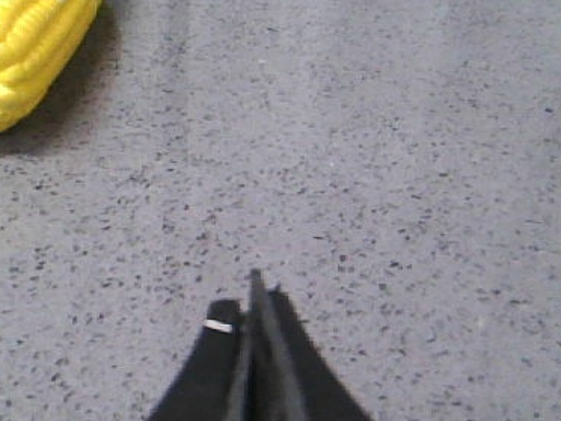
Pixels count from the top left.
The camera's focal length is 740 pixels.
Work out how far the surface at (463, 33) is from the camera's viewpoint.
35.6 cm
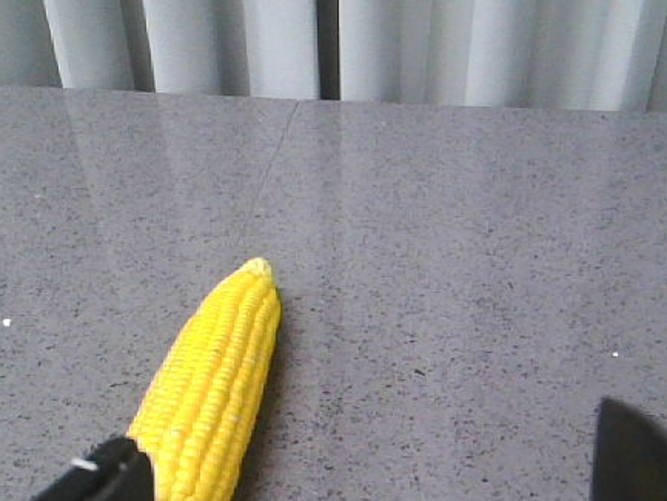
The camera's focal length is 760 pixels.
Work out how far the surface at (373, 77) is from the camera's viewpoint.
69.9 cm
